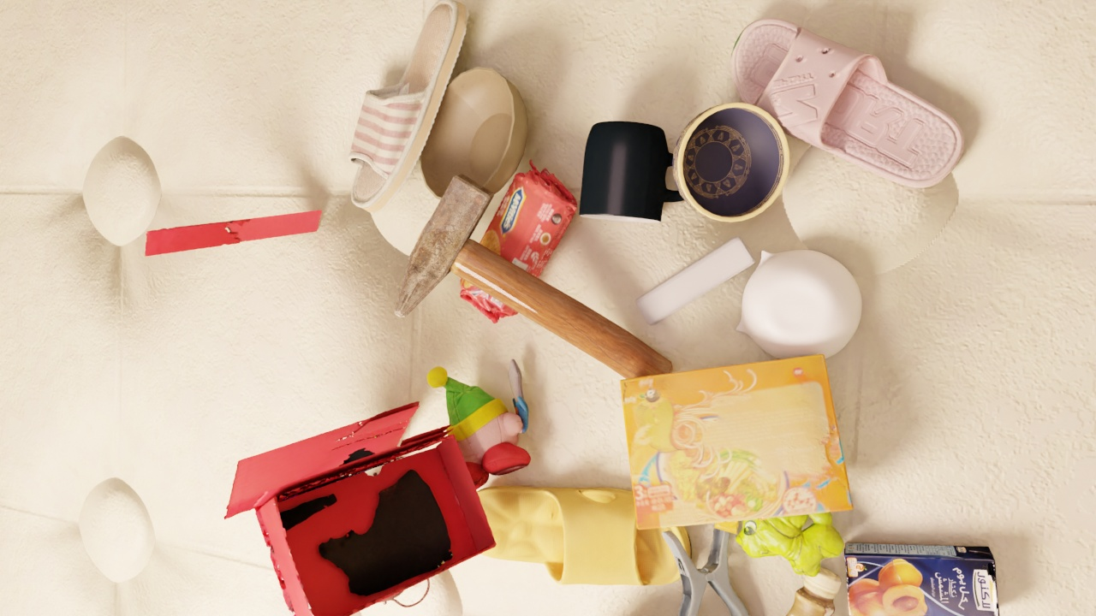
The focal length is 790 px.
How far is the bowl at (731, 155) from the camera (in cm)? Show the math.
Edges: (731, 103), (731, 222)
Actual size ≈ 11.9 cm
Size in pixels = 222 − 103 = 119 px
Distance = focal length × actual size / size in pixels = 790 × 11.9 / 119 = 79.0 cm
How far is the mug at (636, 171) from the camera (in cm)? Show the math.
Edges: (579, 198), (682, 198)
Actual size ≈ 10.7 cm
Size in pixels = 682 − 579 = 103 px
Distance = focal length × actual size / size in pixels = 790 × 10.7 / 103 = 82.1 cm
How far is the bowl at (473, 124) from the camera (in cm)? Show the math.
Edges: (490, 69), (490, 194)
Actual size ≈ 13.9 cm
Size in pixels = 194 − 69 = 125 px
Distance = focal length × actual size / size in pixels = 790 × 13.9 / 125 = 87.8 cm
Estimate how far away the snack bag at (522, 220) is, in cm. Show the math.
Edges: (553, 174), (504, 258)
Actual size ≈ 10.8 cm
Size in pixels = √((553 − 504)² + (258 − 174)²) = 97 px
Distance = focal length × actual size / size in pixels = 790 × 10.8 / 97 = 88.0 cm
